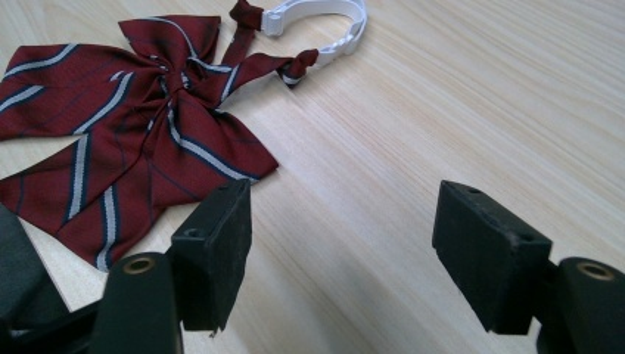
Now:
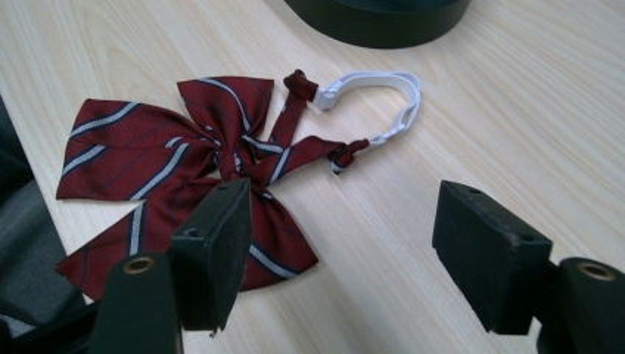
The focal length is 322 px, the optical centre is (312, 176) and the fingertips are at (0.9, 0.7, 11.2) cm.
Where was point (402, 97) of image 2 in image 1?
[349, 21]
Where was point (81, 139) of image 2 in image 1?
[15, 79]
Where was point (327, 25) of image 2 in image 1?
out of view
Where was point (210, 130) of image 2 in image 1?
[155, 58]
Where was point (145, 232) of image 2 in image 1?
[91, 159]
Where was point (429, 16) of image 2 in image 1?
out of view
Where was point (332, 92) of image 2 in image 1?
[277, 13]
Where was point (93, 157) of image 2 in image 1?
[30, 96]
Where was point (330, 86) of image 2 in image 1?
[276, 9]
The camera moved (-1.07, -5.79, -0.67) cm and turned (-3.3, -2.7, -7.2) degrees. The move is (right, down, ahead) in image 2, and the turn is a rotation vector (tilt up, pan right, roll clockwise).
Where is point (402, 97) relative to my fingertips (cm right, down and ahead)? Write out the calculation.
Match in image 1: (349, 21)
Lens distortion: small
Corrected for the turn = (349, 21) rotated by (3.3, 2.7, 7.2) degrees = (387, 3)
Shift in y = 3 - 97 = -94 px
Pixels from centre = 3 - 176 = -173 px
Depth = (focal length * move down - pixels from centre * move ahead) / shift = (322 * (-5.79) - (-173) * (-0.67)) / (-94) = (-1864.38 - 115.91) / (-94) = -1980.29 / (-94) = 21.1 cm
Right of the camera = (x - centre x) * depth / focal length = (402 - 312) * 21.1 / 322 = 5.9 cm
Down from the camera = (y - centre y) * depth / focal length = (97 - 176) * 21.1 / 322 = -5.2 cm
Offset = (right, down, depth) - fingertips = (5.9, -5.2, 21.1) - (0.9, 0.7, 11.2) = (5.0, -5.9, 9.9) cm
Between the fingers? no
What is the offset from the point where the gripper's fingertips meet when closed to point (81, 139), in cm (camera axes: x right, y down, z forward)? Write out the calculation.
Match in image 1: (15, 79)
Lens distortion: small
Corrected for the turn = (15, 79) rotated by (3.3, 2.7, 7.2) degrees = (51, 28)
Shift in y = 28 - 139 = -111 px
Pixels from centre = 28 - 176 = -148 px
Depth = (focal length * move down - pixels from centre * move ahead) / shift = (322 * (-5.79) - (-148) * (-0.67)) / (-111) = (-1864.38 - 99.16) / (-111) = -1963.54 / (-111) = 17.7 cm
Right of the camera = (x - centre x) * depth / focal length = (81 - 312) * 17.7 / 322 = -12.7 cm
Down from the camera = (y - centre y) * depth / focal length = (139 - 176) * 17.7 / 322 = -2.0 cm
Offset = (right, down, depth) - fingertips = (-12.7, -2.0, 17.7) - (0.9, 0.7, 11.2) = (-13.6, -2.7, 6.5) cm
Between the fingers? no
